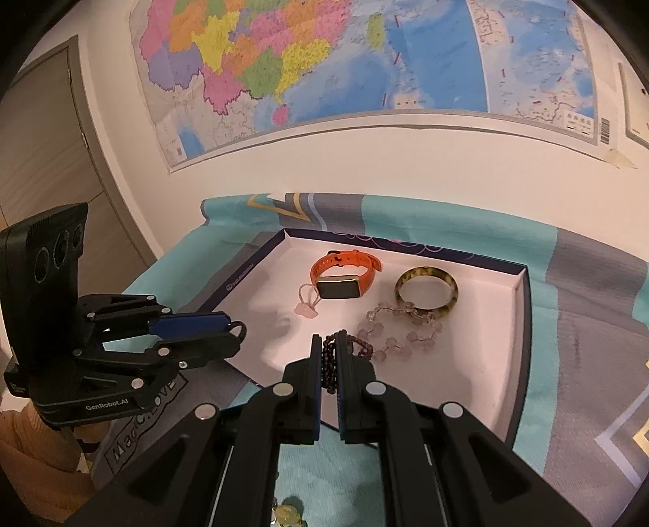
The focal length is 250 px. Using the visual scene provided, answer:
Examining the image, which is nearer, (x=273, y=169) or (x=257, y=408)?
(x=257, y=408)

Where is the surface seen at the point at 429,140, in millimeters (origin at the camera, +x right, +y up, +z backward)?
(115, 155, -228)

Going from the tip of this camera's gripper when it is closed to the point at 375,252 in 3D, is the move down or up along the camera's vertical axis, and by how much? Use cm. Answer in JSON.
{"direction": "up", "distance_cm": 6.7}

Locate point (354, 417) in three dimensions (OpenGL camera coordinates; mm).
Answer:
(9, -44, -70)

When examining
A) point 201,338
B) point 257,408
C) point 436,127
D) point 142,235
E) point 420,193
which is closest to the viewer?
point 257,408

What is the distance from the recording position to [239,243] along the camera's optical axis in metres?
0.392

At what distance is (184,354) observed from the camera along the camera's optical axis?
0.402ft

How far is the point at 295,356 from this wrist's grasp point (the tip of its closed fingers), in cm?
9.0

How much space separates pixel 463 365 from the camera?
16.3cm

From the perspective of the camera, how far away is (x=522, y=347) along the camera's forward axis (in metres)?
0.138

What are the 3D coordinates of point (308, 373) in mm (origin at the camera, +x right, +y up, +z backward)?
(-7, -36, -90)

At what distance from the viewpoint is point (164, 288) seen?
353 millimetres

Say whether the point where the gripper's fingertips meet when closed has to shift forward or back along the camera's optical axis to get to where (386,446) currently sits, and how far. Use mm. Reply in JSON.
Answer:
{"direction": "back", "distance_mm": 74}

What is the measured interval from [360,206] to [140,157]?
890 mm

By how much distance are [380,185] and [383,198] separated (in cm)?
1.7

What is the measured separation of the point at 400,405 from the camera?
6.9 centimetres

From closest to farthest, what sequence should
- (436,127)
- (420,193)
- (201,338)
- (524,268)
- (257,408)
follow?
1. (257,408)
2. (201,338)
3. (524,268)
4. (436,127)
5. (420,193)

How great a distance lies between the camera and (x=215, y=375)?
8.31 inches

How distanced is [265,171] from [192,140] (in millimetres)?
240

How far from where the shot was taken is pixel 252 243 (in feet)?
1.235

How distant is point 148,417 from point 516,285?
1.295 ft

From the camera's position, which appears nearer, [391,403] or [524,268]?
[391,403]

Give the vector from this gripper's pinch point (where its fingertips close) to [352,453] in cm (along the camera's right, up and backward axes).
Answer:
(1.7, -8.1, -0.9)

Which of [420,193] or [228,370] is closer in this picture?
[228,370]

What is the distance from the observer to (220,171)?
46.2 cm

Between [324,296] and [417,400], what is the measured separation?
0.133 meters

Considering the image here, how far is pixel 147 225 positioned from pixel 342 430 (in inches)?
58.51
